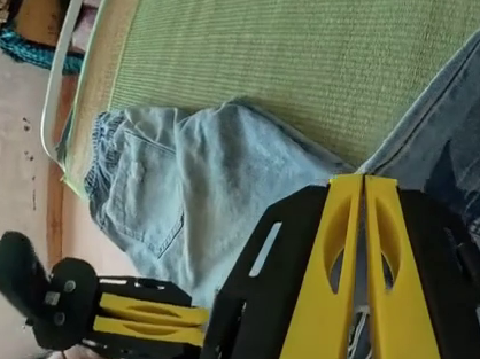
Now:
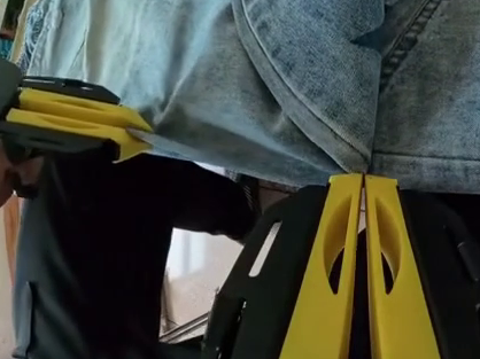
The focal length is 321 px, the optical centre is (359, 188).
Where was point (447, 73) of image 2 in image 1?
out of view
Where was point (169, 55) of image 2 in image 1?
hidden
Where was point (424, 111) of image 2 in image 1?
out of view
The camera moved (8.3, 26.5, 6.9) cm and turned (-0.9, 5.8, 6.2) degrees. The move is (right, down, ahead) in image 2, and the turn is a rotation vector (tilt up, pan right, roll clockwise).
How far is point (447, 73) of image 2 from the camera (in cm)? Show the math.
Same point in image 1: out of view, so can't triangulate
Estimated depth: about 17.7 cm
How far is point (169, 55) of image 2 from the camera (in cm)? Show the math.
Same point in image 1: hidden, so can't triangulate
Estimated depth: about 25.6 cm
